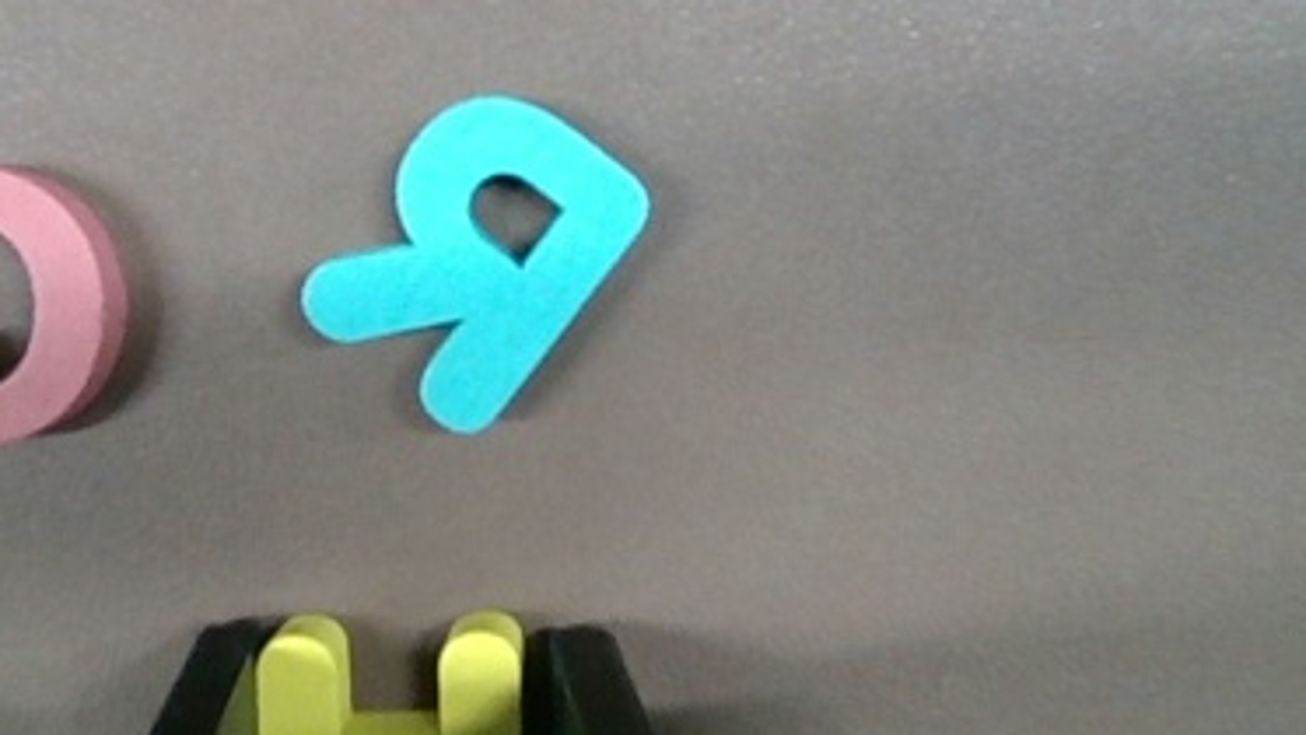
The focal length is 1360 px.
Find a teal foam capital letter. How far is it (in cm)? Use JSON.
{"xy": [505, 302], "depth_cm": 14.6}
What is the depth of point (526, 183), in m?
0.152
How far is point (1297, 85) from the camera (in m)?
0.149
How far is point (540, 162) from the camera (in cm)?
14.5
